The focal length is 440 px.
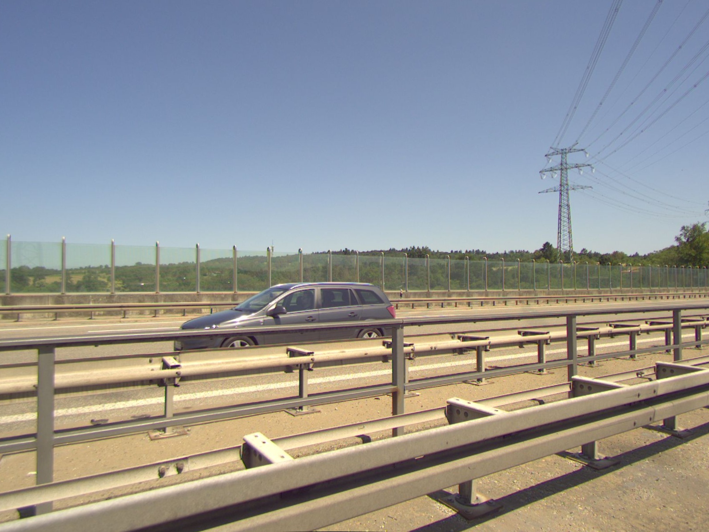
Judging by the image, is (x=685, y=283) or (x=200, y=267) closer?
(x=200, y=267)

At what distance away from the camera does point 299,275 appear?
85.3 ft

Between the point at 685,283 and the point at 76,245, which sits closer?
the point at 76,245

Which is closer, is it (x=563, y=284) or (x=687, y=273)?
(x=563, y=284)

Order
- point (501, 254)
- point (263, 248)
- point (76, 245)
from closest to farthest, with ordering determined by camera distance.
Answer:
point (76, 245), point (263, 248), point (501, 254)

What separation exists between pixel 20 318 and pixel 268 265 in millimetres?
11756

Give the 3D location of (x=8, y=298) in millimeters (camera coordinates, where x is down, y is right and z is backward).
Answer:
(1315, -14851, -18151)

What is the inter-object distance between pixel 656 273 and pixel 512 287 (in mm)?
24799

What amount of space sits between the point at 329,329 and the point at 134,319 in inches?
538

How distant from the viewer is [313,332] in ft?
28.7

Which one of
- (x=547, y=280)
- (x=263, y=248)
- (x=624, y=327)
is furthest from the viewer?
(x=547, y=280)

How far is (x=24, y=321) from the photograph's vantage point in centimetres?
1705

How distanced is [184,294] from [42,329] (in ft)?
26.1

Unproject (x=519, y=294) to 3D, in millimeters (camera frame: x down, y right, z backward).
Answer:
(2120, 12912, -34833)

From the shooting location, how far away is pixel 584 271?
42.3 metres

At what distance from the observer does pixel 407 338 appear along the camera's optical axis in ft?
17.9

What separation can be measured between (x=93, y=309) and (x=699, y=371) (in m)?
20.9

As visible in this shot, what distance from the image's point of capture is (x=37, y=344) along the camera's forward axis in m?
10.6

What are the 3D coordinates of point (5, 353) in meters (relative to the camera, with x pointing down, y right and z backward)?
(1.79, -7.41, -8.98)

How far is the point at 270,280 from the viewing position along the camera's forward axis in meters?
24.7

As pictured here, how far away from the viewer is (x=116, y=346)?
33.4ft

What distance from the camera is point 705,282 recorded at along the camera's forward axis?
57260 millimetres

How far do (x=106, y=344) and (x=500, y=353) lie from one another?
30.2 ft
